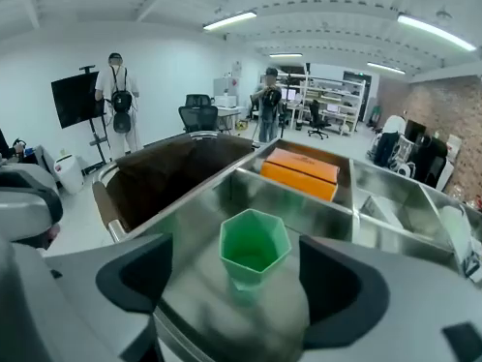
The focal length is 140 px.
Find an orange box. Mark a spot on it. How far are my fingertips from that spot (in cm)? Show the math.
Where the fingertips would meet: pixel (225, 234), depth: about 10.7 cm
Orange box: pixel (309, 175), depth: about 25.4 cm
Ahead = object depth - fingertip depth = 25.4 - 10.7 = 14.7 cm
Right of the fingertips: about 14.8 cm
Down from the fingertips: about -3.6 cm
Total distance = sqrt(ahead^2 + right^2 + down^2) = sqrt(14.7^2 + 14.8^2 + (-3.6)^2) = 21.2 cm
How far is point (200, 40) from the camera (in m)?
2.894
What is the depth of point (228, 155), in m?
0.532
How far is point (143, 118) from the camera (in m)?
2.705
